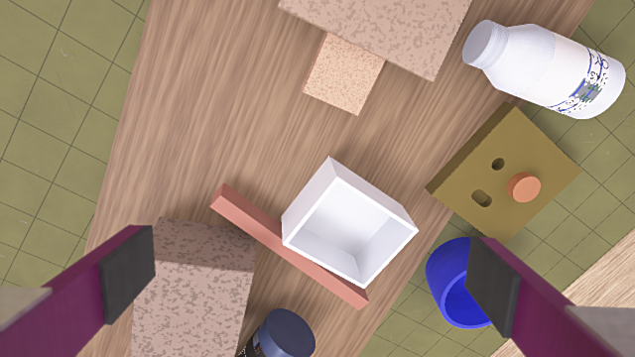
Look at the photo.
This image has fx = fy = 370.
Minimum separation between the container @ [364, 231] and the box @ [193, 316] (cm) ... 2.5 centimetres
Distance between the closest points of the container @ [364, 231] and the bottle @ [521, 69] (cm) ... 11.5 centimetres
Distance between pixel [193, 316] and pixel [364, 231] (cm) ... 15.7 centimetres
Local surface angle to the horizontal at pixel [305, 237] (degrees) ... 90°
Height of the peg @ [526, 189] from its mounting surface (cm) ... 0.9 centimetres
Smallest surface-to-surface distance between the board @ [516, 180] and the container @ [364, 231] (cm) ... 2.5 centimetres
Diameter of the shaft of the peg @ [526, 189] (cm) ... 2.4 centimetres
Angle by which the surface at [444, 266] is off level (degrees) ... 87°
